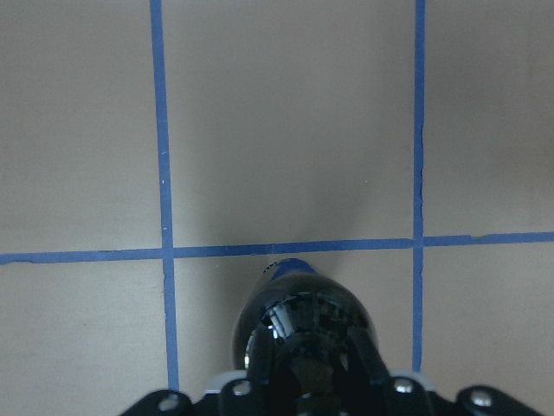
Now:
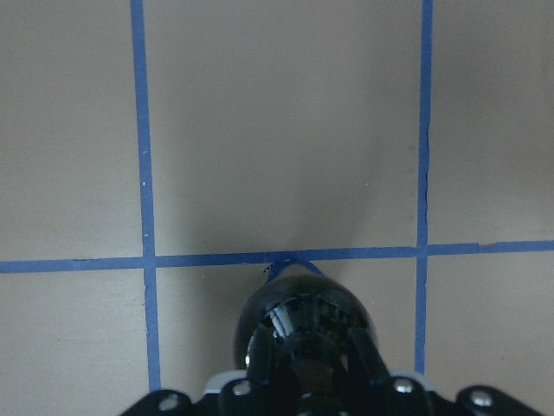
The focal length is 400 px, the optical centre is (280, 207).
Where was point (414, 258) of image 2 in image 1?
[410, 249]
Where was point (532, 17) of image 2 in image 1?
[518, 26]
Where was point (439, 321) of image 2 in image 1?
[435, 308]
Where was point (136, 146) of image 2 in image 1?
[156, 148]
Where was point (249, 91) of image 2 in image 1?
[258, 97]
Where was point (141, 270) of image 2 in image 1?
[160, 261]
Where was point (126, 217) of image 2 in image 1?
[147, 212]
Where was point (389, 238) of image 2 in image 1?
[388, 231]
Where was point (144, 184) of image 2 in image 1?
[163, 182]
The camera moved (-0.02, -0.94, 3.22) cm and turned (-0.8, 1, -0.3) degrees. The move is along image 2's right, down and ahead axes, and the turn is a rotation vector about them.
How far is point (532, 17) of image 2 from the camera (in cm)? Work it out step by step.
Match in image 1: (518, 26)
Lens distortion: small
Corrected for the turn = (518, 26) rotated by (0.8, -1, 0.3) degrees = (511, 22)
Shift in x = 511 − 532 = -21 px
Pixels from centre = 511 − 280 = 231 px
Depth = (focal length × move right − pixels from centre × move ahead) / shift = (400 × (-0.02) − 231 × 3.22) / (-21) = (-8 − 743.82) / (-21) = -751.82 / (-21) = 35.8 cm
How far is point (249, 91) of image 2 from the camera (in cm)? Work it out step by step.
Match in image 1: (258, 97)
Lens distortion: small
Corrected for the turn = (258, 97) rotated by (0.8, -1, 0.3) degrees = (251, 91)
Shift in x = 251 − 249 = 2 px, too small to triangulate
Estimated depth ≈ 33.8 cm
